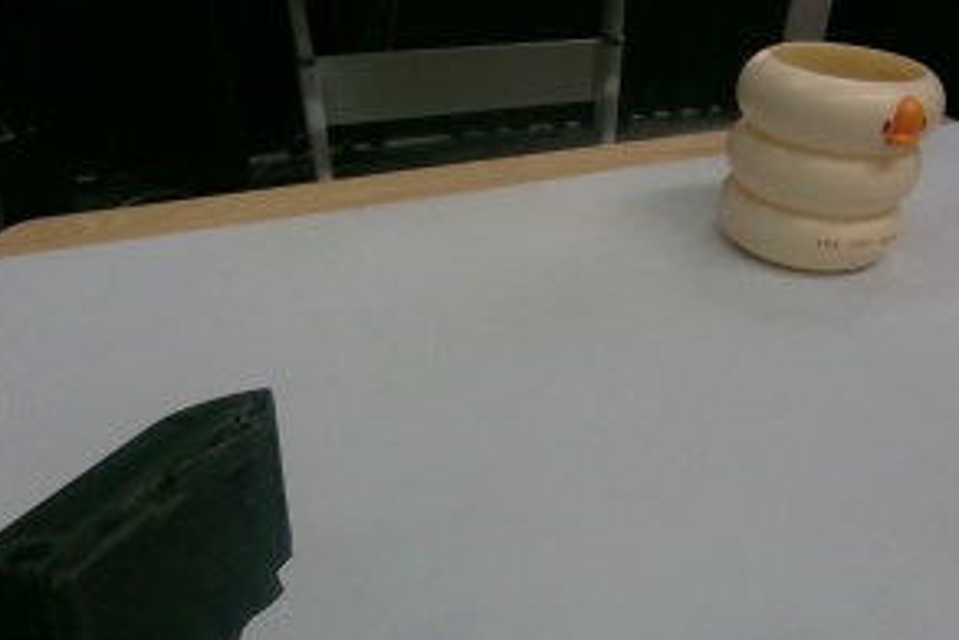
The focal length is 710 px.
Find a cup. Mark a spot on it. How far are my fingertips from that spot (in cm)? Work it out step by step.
Where the fingertips would meet: pixel (633, 436), depth ≈ 11.2 cm
Cup: pixel (842, 103), depth ≈ 33.1 cm
Forward = object depth - fingertip depth = 33.1 - 11.2 = 21.9 cm
Right of the fingertips ≈ 11.9 cm
Down from the fingertips ≈ -14.3 cm
Straight-line distance = √(forward² + right² + down²) = √(21.9² + 11.9² + (-14.3)²) = 28.7 cm
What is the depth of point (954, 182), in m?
0.509
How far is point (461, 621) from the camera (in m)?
0.206
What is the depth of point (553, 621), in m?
0.208
